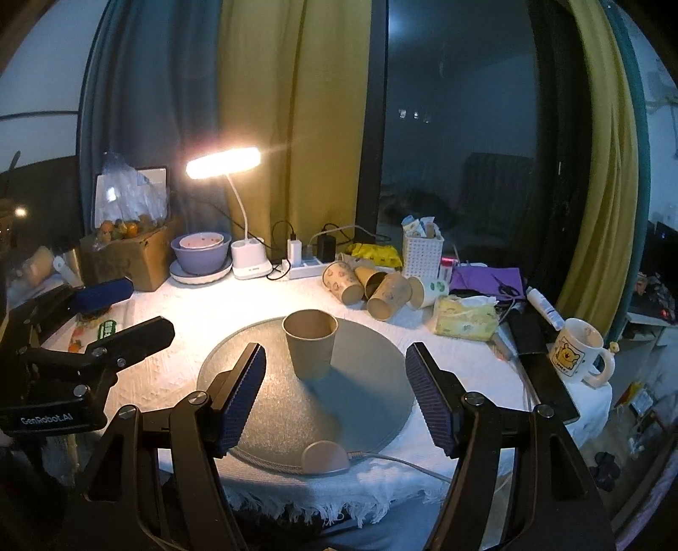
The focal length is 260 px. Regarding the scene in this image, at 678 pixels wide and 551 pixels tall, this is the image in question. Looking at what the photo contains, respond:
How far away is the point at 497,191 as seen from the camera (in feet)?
2.81

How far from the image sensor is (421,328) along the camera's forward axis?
1.561 feet

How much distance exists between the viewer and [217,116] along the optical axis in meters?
0.50

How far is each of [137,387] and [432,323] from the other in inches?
20.55

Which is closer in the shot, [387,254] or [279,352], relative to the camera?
[279,352]

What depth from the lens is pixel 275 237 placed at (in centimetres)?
69.5

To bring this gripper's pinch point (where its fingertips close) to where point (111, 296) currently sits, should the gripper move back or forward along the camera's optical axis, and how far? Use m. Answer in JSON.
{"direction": "forward", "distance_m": 0.019}

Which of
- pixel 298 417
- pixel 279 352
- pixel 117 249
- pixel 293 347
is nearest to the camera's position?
pixel 298 417

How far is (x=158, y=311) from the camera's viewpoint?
45.8 cm

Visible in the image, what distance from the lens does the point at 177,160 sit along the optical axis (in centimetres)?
59.1

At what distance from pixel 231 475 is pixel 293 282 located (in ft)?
1.57

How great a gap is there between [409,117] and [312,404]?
2.558ft

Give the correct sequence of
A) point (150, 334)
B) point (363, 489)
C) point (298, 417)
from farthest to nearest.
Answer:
point (298, 417) > point (363, 489) > point (150, 334)

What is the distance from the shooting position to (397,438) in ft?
0.87

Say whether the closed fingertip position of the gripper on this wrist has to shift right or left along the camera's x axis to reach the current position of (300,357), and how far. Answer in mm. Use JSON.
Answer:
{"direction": "left", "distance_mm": 47}

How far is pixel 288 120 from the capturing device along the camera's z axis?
562 millimetres

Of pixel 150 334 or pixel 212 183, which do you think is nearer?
pixel 150 334

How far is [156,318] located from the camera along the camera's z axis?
0.11 m

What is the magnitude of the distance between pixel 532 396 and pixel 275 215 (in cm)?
69.8

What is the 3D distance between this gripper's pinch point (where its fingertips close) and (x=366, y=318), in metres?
0.39

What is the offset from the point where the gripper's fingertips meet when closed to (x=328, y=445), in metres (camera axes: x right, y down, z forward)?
(-0.009, 0.147, 0.114)

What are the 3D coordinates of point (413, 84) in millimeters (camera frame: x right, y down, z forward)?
(242, -592, 615)

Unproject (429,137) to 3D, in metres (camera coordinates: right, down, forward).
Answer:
(0.299, -0.445, 0.703)

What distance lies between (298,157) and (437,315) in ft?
1.57

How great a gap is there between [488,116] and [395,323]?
34.07 inches

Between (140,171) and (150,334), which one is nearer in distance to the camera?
(150,334)

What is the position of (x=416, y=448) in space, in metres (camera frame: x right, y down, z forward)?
(0.096, 0.202, 0.249)
